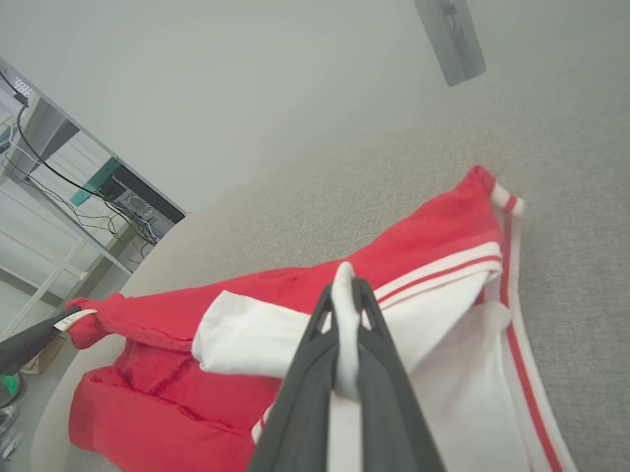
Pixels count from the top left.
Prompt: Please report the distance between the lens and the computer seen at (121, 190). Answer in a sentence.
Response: The estimated depth of the computer seen at (121, 190) from the camera is 155.1 centimeters.

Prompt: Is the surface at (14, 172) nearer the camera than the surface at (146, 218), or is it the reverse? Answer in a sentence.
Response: For the surface at (14, 172) versus the surface at (146, 218), closer to the camera is the surface at (14, 172).

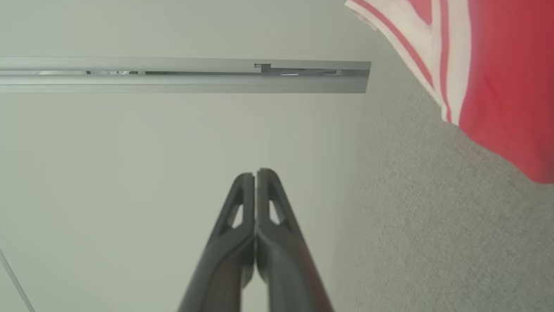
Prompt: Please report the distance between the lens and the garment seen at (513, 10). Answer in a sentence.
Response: The estimated depth of the garment seen at (513, 10) from the camera is 13.4 centimeters.

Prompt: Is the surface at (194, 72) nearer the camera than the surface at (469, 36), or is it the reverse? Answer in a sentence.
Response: For the surface at (194, 72) versus the surface at (469, 36), closer to the camera is the surface at (469, 36).

